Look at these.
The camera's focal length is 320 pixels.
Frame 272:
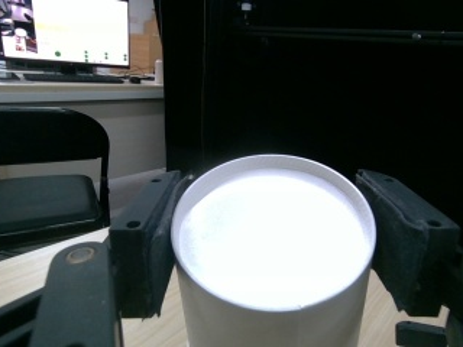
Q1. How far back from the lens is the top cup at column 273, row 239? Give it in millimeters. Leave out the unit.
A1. 82

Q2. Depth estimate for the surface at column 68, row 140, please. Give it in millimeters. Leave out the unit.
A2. 886

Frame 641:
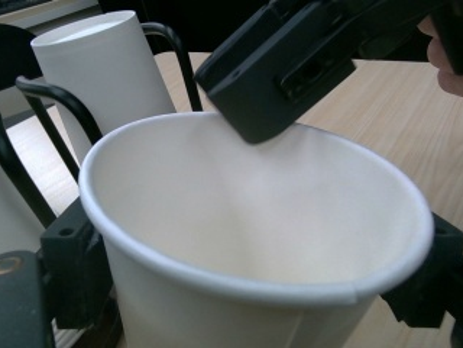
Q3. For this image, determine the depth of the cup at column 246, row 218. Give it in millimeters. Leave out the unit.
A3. 103

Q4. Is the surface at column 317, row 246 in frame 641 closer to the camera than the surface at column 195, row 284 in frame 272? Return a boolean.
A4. false

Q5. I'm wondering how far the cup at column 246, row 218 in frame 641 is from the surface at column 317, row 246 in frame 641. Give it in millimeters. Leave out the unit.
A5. 24

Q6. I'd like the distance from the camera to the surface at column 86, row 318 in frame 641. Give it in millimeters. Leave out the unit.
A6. 70

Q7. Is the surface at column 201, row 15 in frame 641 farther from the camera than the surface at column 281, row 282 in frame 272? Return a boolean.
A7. true

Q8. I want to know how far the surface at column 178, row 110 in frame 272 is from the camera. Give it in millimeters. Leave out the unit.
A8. 1463

